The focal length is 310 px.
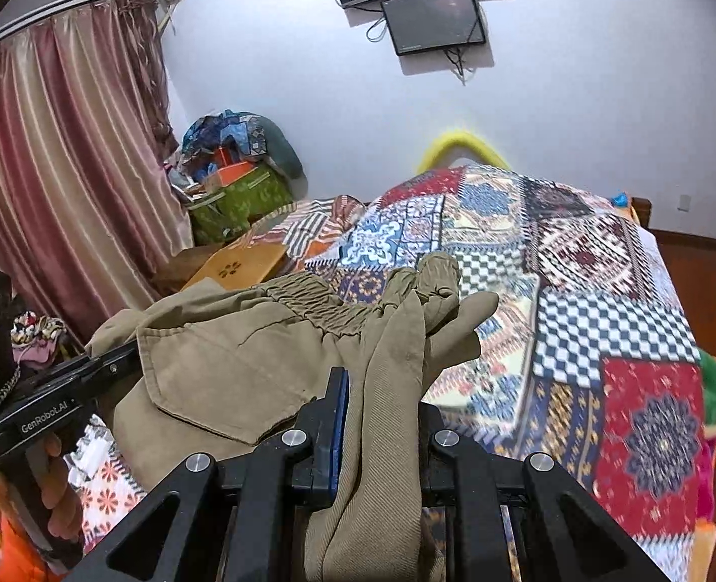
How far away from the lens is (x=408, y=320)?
130 mm

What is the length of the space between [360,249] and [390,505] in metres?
0.59

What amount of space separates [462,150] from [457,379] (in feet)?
4.20

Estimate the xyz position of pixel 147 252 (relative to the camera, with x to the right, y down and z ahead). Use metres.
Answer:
(-1.143, -0.220, 1.407)

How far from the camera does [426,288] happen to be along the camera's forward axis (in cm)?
15.3

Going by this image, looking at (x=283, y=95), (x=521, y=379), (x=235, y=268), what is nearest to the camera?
(x=521, y=379)

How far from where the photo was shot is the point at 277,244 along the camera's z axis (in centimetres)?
91.9

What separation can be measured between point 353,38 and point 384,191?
0.84m

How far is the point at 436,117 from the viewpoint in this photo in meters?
1.25

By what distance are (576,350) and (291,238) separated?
0.89 m

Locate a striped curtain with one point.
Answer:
(46, 170)

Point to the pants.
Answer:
[233,362]

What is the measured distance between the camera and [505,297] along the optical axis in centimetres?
37.5

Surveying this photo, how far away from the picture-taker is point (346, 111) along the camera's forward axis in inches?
53.99

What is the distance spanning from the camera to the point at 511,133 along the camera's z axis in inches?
45.39

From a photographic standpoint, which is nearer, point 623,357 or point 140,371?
point 140,371

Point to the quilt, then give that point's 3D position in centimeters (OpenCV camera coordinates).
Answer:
[600, 322], at (30.2, 3.5, 30.1)

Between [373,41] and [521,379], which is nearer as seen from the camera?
[521,379]

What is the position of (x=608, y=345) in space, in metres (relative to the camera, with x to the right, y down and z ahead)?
(0.298, 0.061, 0.279)

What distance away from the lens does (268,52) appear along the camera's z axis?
49.21 inches
